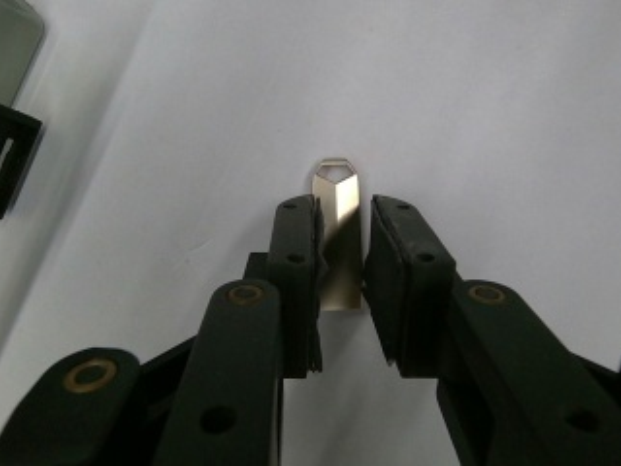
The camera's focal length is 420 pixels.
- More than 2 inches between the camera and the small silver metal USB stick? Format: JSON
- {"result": true}
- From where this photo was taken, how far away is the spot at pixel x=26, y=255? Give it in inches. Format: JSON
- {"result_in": 4.3}
